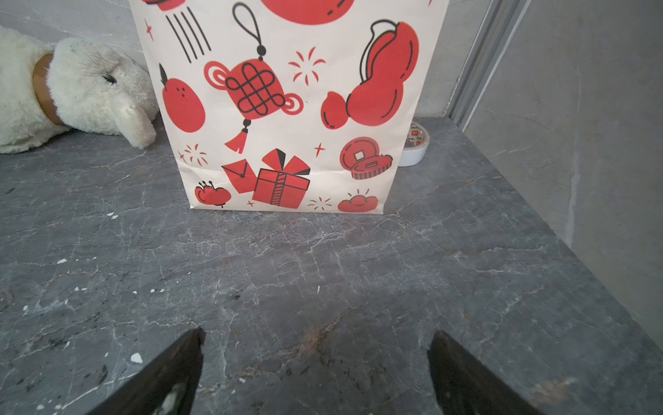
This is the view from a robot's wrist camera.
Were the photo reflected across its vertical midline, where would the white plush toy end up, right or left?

Right.

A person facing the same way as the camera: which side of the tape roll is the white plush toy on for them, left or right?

Left.

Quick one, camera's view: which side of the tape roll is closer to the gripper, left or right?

Left.

